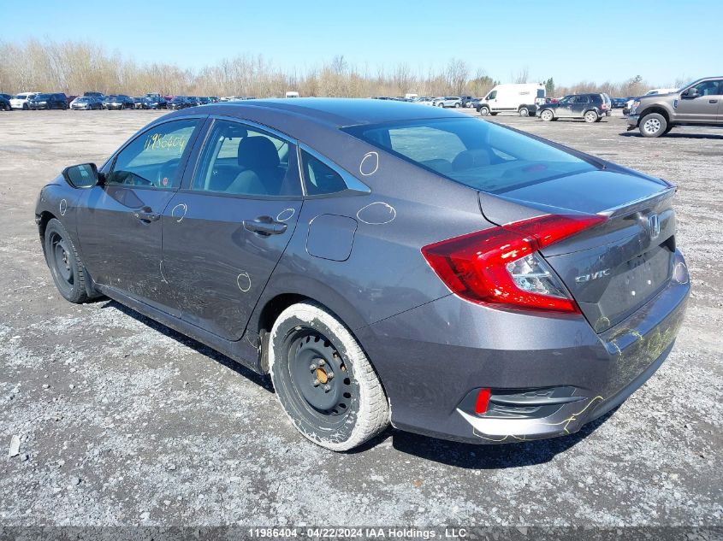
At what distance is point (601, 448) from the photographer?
266cm

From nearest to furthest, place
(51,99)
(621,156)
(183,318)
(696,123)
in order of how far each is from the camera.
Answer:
1. (183,318)
2. (621,156)
3. (696,123)
4. (51,99)

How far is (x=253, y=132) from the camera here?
298cm

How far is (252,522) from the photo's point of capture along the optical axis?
223 cm

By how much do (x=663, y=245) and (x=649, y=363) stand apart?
0.62 meters

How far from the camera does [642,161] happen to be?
13289 millimetres

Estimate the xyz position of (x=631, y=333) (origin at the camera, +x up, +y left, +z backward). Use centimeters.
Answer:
(-26, -110, -223)

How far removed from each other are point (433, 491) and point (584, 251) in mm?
1204

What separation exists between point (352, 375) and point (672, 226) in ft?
5.78

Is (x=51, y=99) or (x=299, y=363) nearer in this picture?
(x=299, y=363)

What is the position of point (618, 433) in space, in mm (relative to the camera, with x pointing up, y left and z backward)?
(-820, -1287, -2766)

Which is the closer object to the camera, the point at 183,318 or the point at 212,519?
the point at 212,519

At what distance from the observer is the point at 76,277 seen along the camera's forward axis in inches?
173

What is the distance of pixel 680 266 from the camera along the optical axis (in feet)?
9.39

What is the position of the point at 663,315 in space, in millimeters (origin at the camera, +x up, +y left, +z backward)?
(-201, -1341, -2449)

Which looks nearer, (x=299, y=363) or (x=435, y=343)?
(x=435, y=343)

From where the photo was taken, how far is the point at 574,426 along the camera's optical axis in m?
2.14

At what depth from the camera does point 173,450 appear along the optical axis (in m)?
2.71

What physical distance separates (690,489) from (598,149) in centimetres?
1611

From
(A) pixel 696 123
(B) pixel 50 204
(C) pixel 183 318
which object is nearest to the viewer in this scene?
(C) pixel 183 318

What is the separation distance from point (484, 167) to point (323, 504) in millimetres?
1710

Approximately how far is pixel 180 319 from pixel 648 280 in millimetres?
2540

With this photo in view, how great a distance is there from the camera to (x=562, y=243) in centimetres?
200
